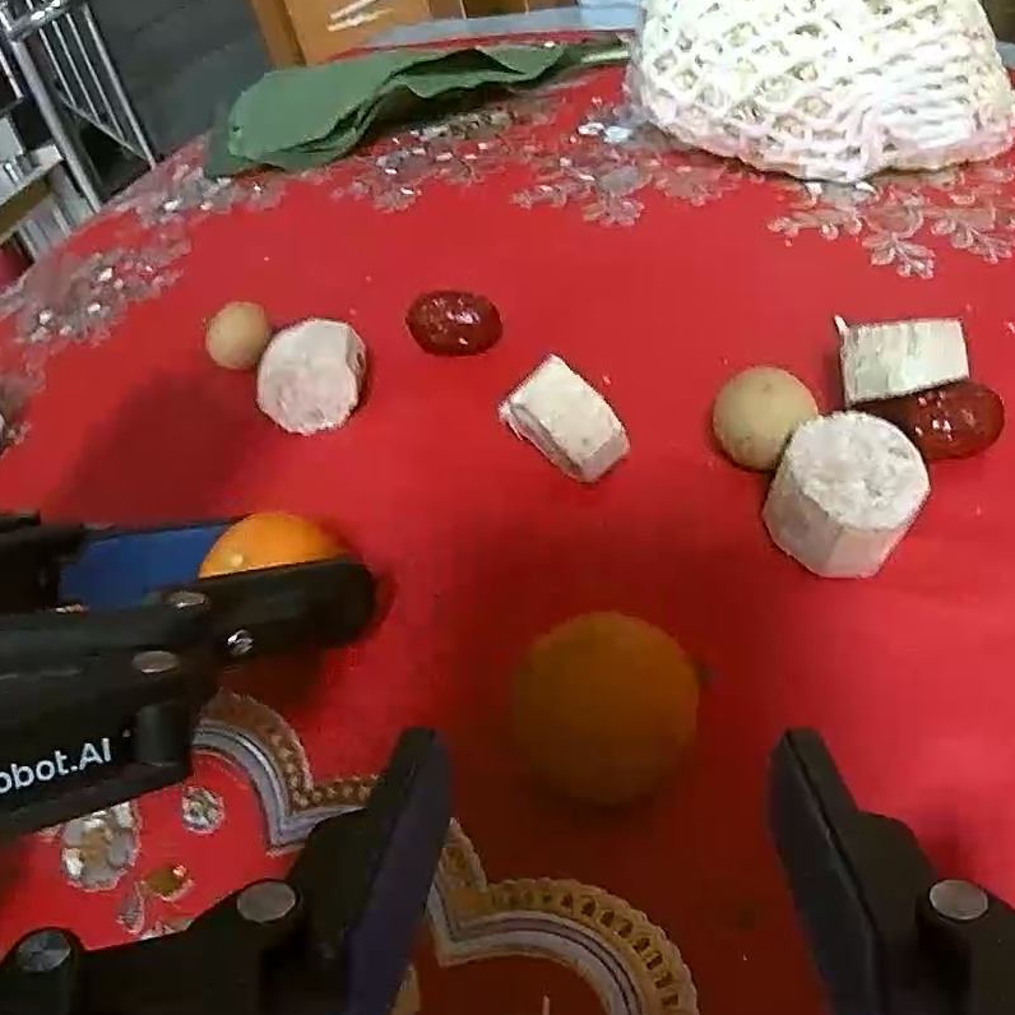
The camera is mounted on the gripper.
Edge to edge, the dull orange located at (603, 723) spans 3.2 cm.
The range from the camera to the dull orange located at (603, 723) is 12.6 cm.
